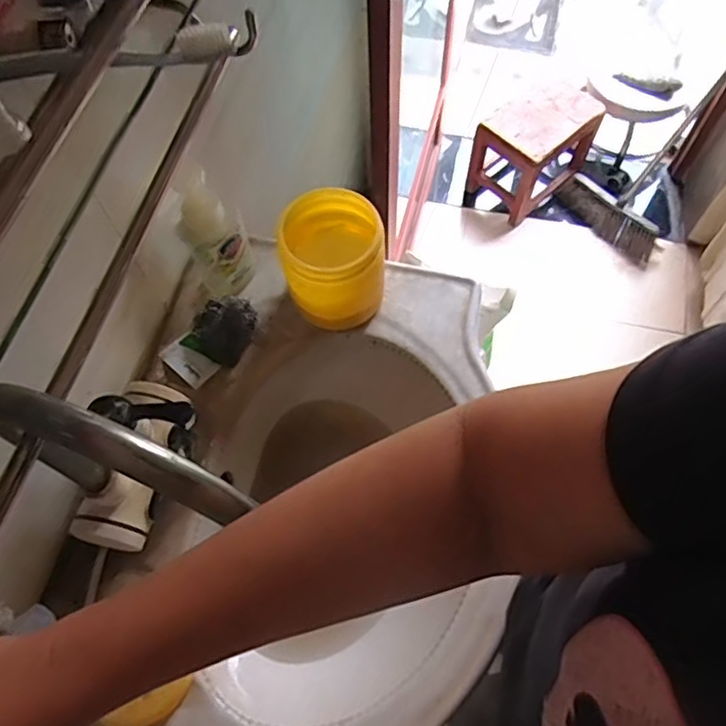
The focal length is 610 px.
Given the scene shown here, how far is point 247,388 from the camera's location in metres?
0.672

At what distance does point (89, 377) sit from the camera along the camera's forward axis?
0.574 metres

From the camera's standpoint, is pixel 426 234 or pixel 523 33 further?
pixel 523 33

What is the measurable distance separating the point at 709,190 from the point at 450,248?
0.752 metres

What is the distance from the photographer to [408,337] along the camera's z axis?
69.8 centimetres

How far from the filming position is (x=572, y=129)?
1.499 m

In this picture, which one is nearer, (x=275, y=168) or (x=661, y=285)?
(x=275, y=168)

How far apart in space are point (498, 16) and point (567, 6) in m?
0.253

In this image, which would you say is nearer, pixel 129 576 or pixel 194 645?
pixel 194 645

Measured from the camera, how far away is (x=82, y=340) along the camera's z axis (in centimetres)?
35.7

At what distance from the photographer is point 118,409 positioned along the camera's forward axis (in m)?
0.513

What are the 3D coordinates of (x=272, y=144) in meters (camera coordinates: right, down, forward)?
(-0.192, -0.463, 1.291)

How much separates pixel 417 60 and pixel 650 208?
34.64 inches

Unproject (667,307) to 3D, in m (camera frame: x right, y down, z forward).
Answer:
(0.779, -0.142, 1.555)

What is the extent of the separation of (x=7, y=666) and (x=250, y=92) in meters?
1.163

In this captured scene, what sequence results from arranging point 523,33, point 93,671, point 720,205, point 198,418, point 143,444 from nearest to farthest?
point 93,671
point 143,444
point 198,418
point 720,205
point 523,33

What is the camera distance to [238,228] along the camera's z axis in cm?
66.9

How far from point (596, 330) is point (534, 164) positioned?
456 mm

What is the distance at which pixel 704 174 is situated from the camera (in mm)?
1679

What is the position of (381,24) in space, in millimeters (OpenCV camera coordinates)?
(24, -429, 771)

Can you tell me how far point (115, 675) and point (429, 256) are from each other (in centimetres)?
155.3

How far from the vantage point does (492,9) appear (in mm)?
2083

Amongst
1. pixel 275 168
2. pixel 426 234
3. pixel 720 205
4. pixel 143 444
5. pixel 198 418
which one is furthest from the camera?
pixel 426 234
